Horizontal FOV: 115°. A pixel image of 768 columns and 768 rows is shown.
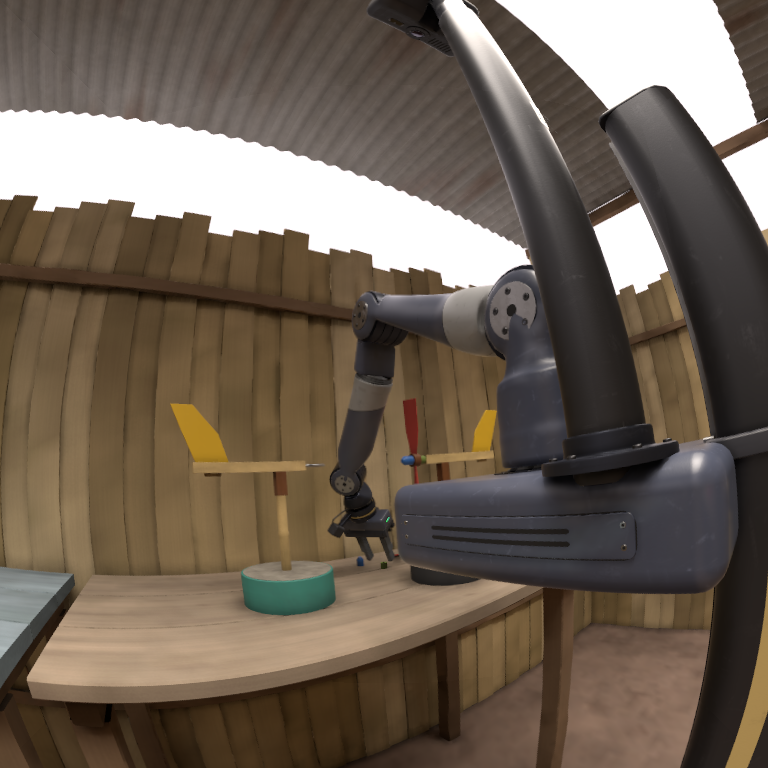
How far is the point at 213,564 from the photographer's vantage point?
81.7 cm

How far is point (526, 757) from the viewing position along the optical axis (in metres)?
0.718

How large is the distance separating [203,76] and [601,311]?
150.0cm

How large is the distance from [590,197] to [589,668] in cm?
234.9

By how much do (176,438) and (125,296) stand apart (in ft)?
1.340

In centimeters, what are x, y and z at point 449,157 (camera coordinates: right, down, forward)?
(29.4, -101.6, 148.7)

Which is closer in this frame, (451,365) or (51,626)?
(51,626)

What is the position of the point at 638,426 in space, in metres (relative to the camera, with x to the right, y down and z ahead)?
(0.141, 0.024, 0.178)

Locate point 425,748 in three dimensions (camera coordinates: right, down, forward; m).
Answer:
(0.139, 1.224, 0.858)

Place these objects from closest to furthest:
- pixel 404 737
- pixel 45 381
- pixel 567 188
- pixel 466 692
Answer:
pixel 567 188, pixel 45 381, pixel 404 737, pixel 466 692

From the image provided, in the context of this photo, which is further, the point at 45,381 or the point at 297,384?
the point at 297,384

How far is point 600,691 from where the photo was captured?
96.8 cm

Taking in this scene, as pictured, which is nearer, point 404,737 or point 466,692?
point 404,737

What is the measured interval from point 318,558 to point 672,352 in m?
1.767

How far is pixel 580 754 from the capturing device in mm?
655

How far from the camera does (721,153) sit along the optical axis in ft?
3.638

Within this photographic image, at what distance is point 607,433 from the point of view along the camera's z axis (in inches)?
7.17

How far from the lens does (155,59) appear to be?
79.1cm

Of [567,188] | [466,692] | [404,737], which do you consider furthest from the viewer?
[466,692]

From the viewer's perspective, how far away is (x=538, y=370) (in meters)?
0.351

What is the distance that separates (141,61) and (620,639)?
315.5 centimetres

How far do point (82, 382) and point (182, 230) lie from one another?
52.9 cm

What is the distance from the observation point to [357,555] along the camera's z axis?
103.3cm
